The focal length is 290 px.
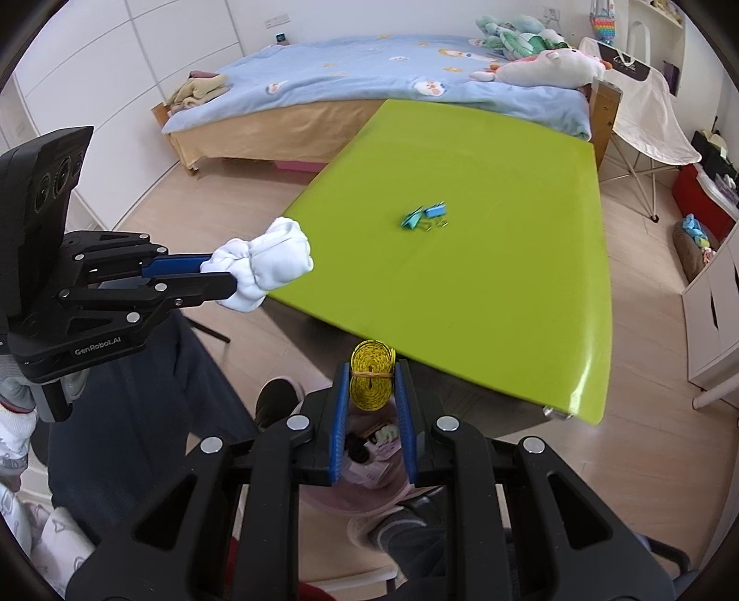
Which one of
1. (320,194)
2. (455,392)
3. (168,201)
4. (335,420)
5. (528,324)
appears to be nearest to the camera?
(335,420)

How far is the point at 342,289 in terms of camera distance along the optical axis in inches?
11.68

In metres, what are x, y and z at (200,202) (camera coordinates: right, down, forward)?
(-0.851, -0.488, 1.188)

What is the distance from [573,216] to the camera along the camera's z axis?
31.4 centimetres

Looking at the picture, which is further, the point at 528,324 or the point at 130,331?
the point at 528,324

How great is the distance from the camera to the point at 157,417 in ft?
0.717

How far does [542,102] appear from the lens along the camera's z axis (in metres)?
0.443

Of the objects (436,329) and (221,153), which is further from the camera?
(221,153)

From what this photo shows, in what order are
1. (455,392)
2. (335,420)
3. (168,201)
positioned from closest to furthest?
1. (335,420)
2. (455,392)
3. (168,201)

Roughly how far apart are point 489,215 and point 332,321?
0.766 ft

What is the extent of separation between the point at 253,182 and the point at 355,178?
3.262 ft

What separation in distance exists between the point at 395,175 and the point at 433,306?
0.227 m

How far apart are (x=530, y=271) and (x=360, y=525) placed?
0.503m

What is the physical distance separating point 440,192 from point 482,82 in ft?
1.568

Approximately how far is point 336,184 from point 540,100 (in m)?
0.531

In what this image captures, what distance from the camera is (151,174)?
1424 mm

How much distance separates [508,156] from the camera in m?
0.396

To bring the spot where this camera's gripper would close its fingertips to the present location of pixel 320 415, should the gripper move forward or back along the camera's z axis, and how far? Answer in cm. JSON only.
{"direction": "back", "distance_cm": 4.5}

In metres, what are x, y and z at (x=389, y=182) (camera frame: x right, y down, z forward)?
(0.028, -0.169, 0.385)

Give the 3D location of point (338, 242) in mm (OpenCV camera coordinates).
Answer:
(-37, -69, 334)

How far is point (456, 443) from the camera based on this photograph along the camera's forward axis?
68mm

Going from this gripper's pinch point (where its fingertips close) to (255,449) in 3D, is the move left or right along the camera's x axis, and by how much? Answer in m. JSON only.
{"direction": "left", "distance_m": 0.032}

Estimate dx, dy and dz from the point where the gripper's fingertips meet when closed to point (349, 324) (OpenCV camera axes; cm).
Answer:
(-2.0, -1.2, 14.5)

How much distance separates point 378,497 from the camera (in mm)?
417

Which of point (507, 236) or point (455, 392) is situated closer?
point (455, 392)

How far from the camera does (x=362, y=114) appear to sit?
2.193 ft

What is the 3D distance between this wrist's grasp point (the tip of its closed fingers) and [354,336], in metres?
0.149
